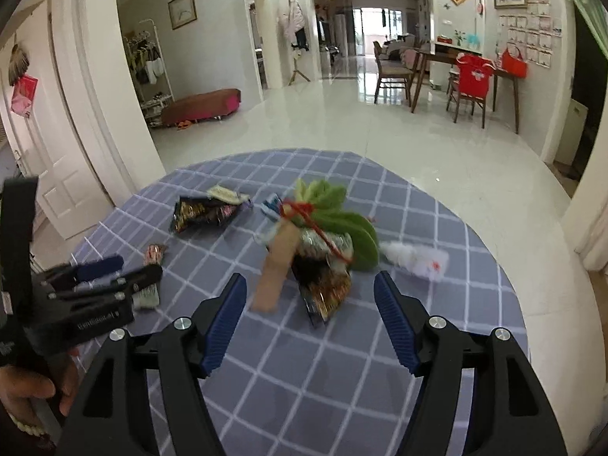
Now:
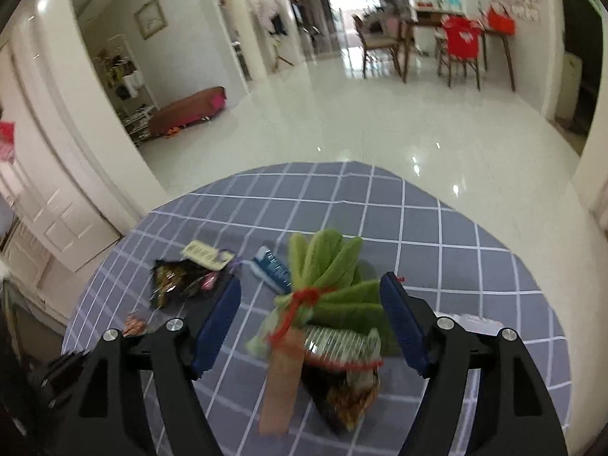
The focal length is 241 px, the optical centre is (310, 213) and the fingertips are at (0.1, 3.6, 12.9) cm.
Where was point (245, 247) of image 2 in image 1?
[257, 196]
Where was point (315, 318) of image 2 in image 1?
[307, 224]
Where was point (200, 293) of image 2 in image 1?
[216, 219]
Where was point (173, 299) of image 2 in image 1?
[191, 224]
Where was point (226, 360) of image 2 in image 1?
[230, 266]
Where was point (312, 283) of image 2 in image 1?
[309, 202]
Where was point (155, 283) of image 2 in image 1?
[178, 213]
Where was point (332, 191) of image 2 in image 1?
[329, 168]
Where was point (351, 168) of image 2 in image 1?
[346, 156]
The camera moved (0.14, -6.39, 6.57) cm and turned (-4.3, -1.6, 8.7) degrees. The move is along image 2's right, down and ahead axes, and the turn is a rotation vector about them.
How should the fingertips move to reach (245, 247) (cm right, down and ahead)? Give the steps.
In image 1: (257, 196)
Lens distortion: small
Corrected for the turn = (257, 196) rotated by (4.3, 1.6, -8.7) degrees = (260, 186)
Disparity in y = 186 - 247 = -61 px
Pixels from centre = 186 - 213 = -27 px
Depth = (focal length * move down - pixels from centre * move ahead) / disparity = (241 * (-6.39) - (-27) * 6.57) / (-61) = (-1539.99 - (-177.39)) / (-61) = -1362.6 / (-61) = 22.3 cm
Right of the camera: about -6.3 cm
Down from the camera: about 3.2 cm
From the fingertips = (right, down, depth) - fingertips = (-6.3, 3.2, 22.3) - (0.1, 3.6, 12.9) = (-6.4, -0.4, 9.4) cm
Between the fingers? no
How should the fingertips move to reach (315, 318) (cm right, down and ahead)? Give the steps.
In image 1: (307, 224)
Lens distortion: too large to triangulate
Depth: about 12.3 cm
Right of the camera: about 0.3 cm
Down from the camera: about 5.8 cm
From the fingertips = (right, down, depth) - fingertips = (0.3, 5.8, 12.3) - (0.1, 3.6, 12.9) = (0.2, 2.2, -0.6) cm
Between the fingers? no
